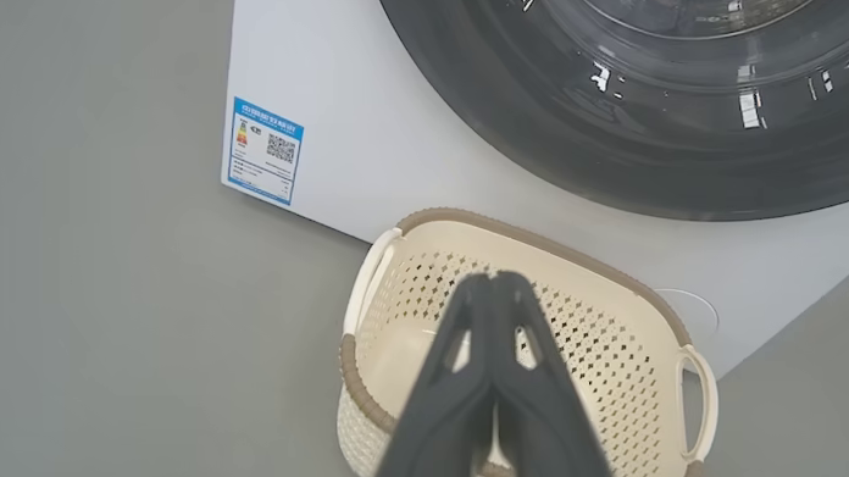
Operator: Please say which way the small blue label must be moved horizontally for it to be centred in this photo.
Robot: right
Operator: Is the small blue label too wide to fit in the gripper, which opens to 4.7 cm? True or false?
Robot: True.
